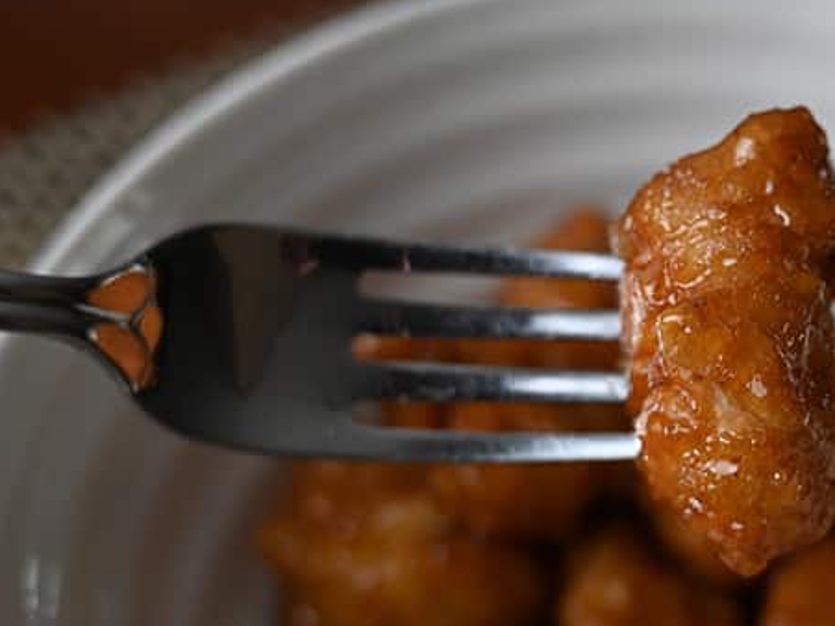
By my estimate, the glazed chicken nugget near column 741, row 338 is 284 millimetres from the camera.
